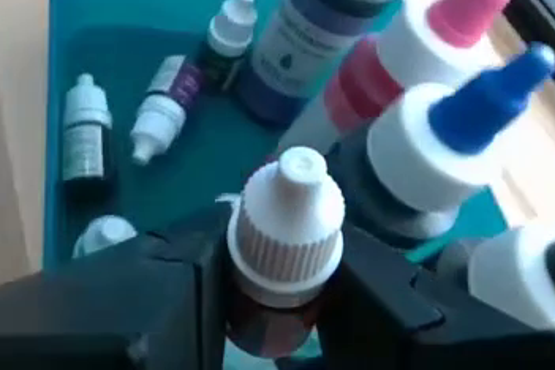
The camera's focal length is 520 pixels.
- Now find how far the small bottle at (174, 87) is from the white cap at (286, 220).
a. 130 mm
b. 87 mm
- a
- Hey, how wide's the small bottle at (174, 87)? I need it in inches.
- 0.6 in
